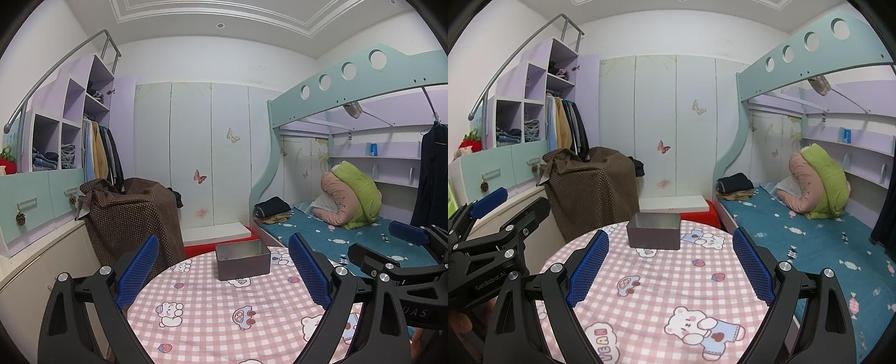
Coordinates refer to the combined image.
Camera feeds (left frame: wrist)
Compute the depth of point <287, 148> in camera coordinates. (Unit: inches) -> 72.4 inches
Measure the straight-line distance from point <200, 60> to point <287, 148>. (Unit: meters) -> 1.395 meters
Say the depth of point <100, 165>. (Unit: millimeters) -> 990 millimeters
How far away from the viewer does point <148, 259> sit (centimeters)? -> 9.5 centimeters
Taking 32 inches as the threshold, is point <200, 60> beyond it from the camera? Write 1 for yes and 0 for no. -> 1
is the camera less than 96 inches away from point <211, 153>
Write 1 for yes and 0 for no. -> 1
